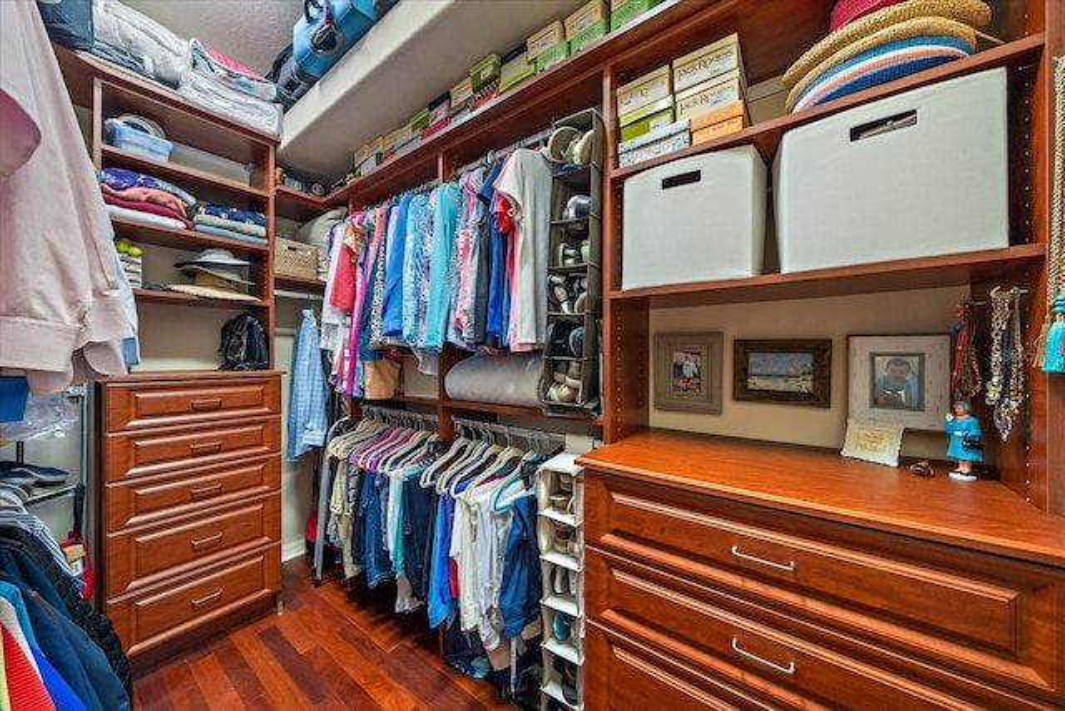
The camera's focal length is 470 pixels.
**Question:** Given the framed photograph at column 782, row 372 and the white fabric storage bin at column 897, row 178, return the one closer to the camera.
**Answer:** It's the white fabric storage bin.

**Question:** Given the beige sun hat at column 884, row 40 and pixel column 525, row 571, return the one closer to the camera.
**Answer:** The beige sun hat at column 884, row 40 sits closer.

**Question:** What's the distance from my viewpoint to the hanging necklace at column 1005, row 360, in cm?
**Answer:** About 81.8cm.

